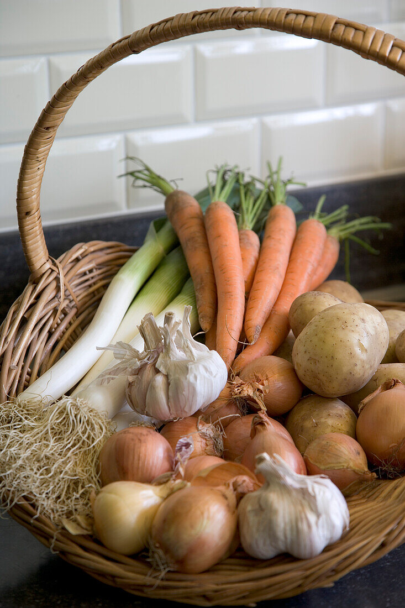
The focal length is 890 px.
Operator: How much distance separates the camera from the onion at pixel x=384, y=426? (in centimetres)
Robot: 52.0 centimetres
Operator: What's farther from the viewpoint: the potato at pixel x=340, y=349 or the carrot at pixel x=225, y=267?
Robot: the carrot
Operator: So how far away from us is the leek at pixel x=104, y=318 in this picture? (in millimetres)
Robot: 648 millimetres
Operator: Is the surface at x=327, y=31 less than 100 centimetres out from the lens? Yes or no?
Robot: yes
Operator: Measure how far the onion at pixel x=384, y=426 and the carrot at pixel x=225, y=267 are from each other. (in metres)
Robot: 0.197 metres
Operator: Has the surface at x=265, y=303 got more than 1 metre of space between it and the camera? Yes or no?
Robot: no
